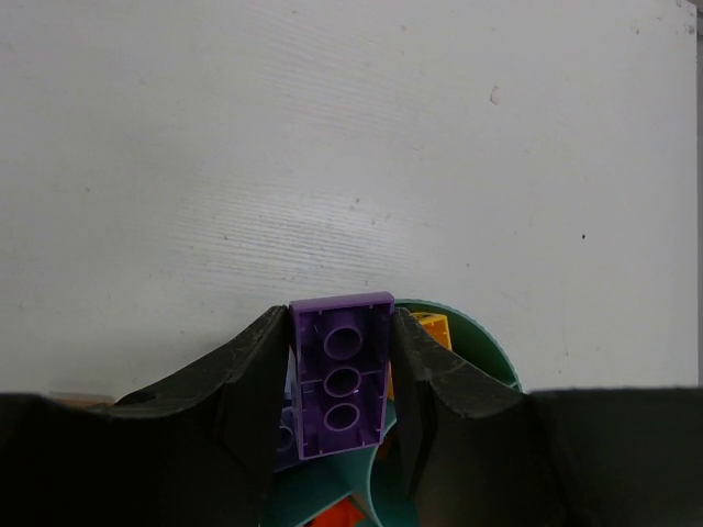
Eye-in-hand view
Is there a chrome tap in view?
nope

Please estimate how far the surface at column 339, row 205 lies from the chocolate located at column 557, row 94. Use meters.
not in frame

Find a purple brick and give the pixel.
column 342, row 374

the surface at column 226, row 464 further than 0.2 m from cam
nope

